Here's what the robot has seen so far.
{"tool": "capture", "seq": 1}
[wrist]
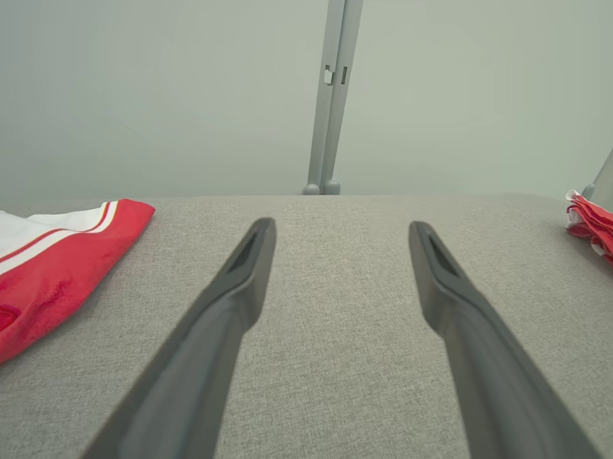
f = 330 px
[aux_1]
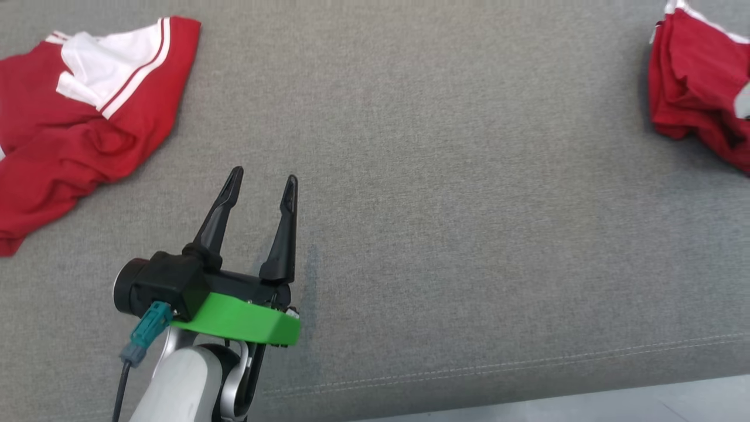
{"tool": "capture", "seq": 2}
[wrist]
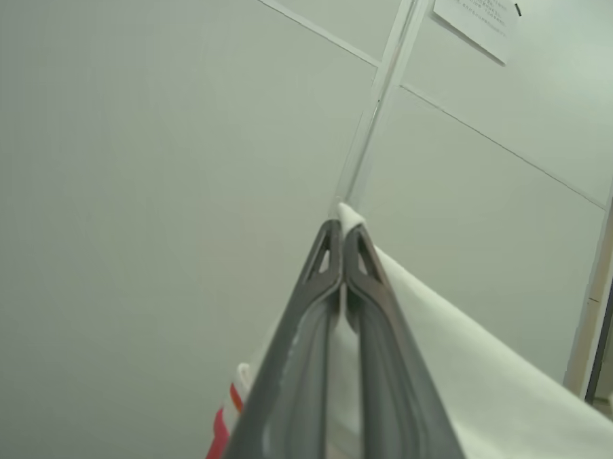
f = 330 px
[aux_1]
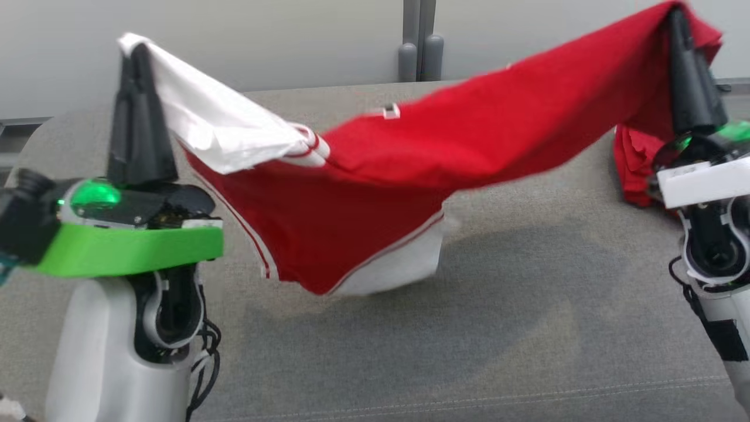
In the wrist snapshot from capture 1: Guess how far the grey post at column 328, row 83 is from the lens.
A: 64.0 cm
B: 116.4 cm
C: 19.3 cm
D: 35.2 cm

A: 64.0 cm

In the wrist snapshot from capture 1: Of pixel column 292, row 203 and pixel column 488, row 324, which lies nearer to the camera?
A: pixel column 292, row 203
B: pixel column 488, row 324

B: pixel column 488, row 324

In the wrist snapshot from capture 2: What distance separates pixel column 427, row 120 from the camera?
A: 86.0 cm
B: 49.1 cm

A: 86.0 cm

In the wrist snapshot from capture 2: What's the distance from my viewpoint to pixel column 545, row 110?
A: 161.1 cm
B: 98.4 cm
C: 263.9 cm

B: 98.4 cm

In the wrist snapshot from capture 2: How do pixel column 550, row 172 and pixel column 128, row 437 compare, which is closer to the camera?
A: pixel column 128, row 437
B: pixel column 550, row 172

A: pixel column 128, row 437

